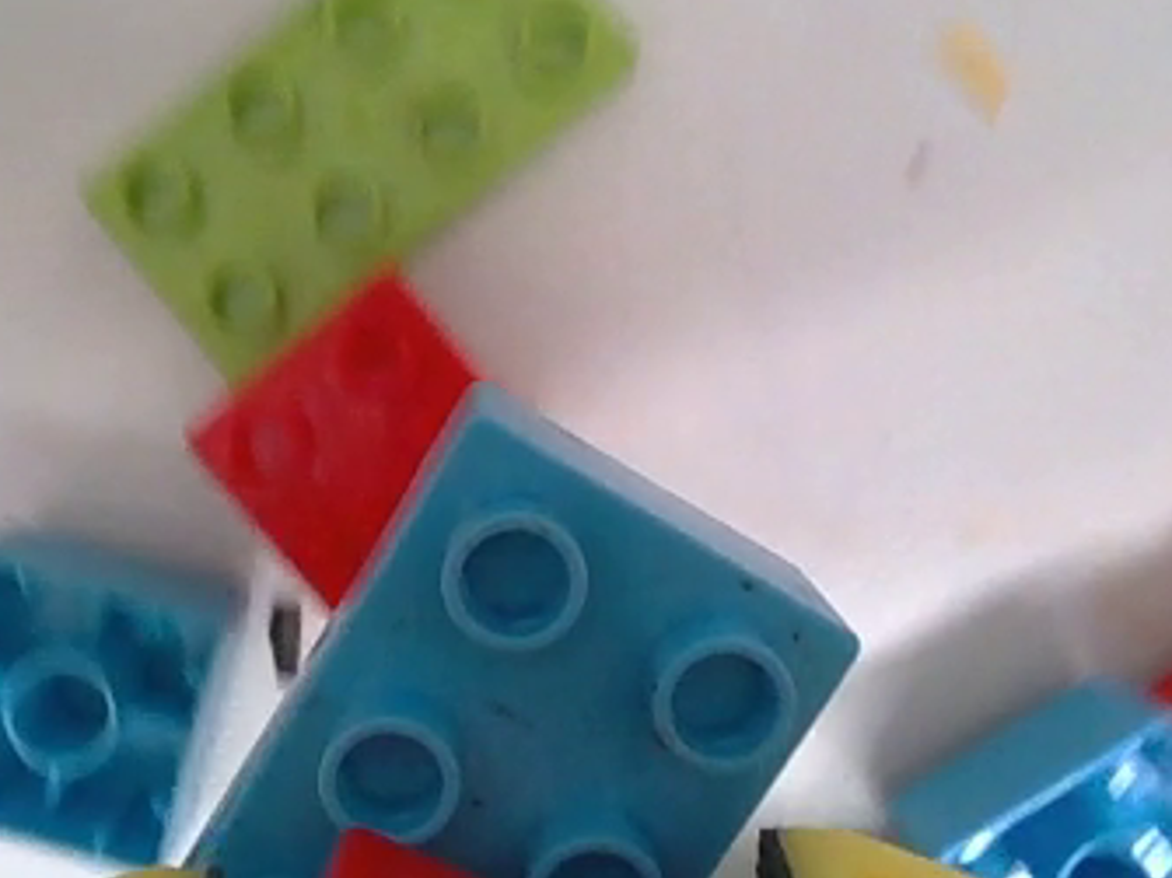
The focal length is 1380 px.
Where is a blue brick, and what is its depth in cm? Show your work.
Pixel: (558, 690)
Edges: (327, 635), (713, 869)
Apparent size = sqrt((713 - 327)^2 + (869 - 635)^2) = 451 px
Physical size ≈ 3.1 cm
Depth = focal length * physical size / apparent size = 1380 * 3.1 / 451 = 9.5 cm
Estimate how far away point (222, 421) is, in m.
0.16
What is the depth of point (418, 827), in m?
0.09
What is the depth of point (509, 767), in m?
0.09
